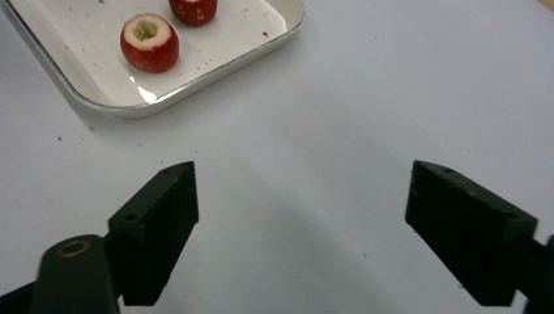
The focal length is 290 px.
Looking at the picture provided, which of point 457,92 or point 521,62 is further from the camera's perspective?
point 521,62

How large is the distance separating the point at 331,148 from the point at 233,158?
0.190 ft

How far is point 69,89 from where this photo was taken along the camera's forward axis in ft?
0.441

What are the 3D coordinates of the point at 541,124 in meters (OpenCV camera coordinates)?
(0.196, -0.023, 0.208)

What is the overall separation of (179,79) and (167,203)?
111 millimetres

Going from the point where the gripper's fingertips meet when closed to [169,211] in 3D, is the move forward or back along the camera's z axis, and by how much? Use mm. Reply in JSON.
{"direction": "back", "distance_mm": 34}

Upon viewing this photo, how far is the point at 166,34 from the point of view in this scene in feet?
0.504

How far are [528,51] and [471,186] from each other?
0.257 metres

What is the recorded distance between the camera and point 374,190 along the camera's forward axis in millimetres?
162

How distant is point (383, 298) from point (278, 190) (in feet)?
0.242

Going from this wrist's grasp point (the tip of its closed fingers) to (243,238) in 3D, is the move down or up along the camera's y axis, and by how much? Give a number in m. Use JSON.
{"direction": "down", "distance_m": 0.033}

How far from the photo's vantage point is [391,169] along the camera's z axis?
17.0 cm

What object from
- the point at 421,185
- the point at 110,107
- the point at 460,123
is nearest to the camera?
the point at 421,185

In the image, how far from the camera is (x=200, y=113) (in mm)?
164

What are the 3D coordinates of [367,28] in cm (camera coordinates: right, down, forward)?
(7.1, -10.0, 22.0)

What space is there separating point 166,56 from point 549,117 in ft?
0.898

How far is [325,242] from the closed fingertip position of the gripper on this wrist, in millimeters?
52

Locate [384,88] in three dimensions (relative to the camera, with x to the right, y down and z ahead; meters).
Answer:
(0.075, -0.047, 0.197)

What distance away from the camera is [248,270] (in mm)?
133

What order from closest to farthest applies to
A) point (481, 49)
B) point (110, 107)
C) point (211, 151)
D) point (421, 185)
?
point (421, 185) < point (110, 107) < point (211, 151) < point (481, 49)

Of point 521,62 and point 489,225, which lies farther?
point 521,62

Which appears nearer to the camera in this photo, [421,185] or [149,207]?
[149,207]

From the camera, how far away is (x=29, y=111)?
0.146m

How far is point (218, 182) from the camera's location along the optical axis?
0.148 m

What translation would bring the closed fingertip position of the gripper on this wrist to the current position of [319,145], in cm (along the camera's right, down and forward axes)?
(1.7, -1.3, 5.6)

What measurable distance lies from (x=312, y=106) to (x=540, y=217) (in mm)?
155

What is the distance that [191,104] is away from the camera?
165 millimetres
